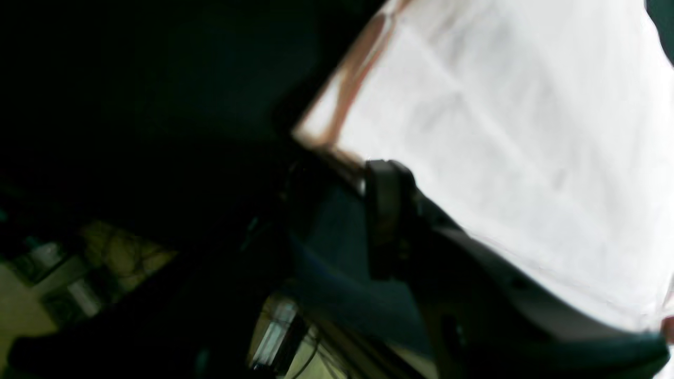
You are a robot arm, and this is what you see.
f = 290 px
camera-to-point at (340, 150) distance:
5.0 inches
closer to camera (the point at (400, 66) vs the point at (668, 70)):
the point at (400, 66)
depth of the point at (293, 17):
4.7 inches
which nearer the point at (576, 211) or the point at (300, 299):
the point at (300, 299)
the point at (542, 50) range from camera:
7.5 inches
Euclidean distance the point at (340, 150) to the point at (293, 17):
2.3 inches
